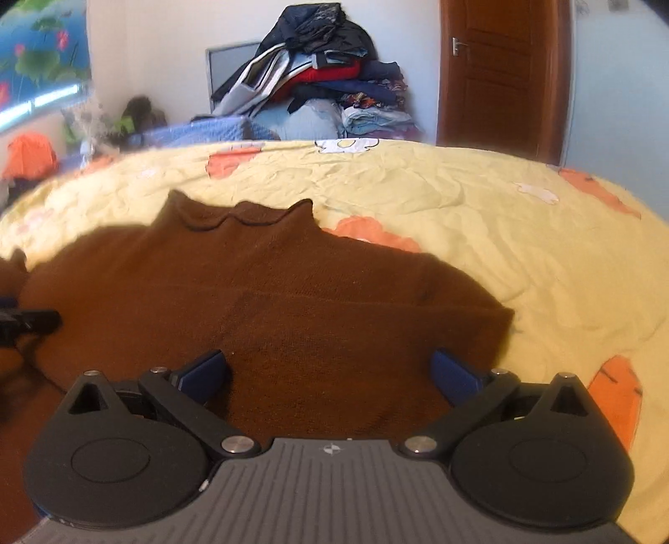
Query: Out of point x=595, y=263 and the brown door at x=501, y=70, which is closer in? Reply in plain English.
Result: For point x=595, y=263 versus the brown door at x=501, y=70, closer to the camera is point x=595, y=263.
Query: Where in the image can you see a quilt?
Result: x=481, y=218
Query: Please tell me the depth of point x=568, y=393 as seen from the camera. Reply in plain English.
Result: Relative to the camera, point x=568, y=393 sits at a depth of 0.069m.
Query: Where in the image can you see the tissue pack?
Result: I can't find the tissue pack in this picture.
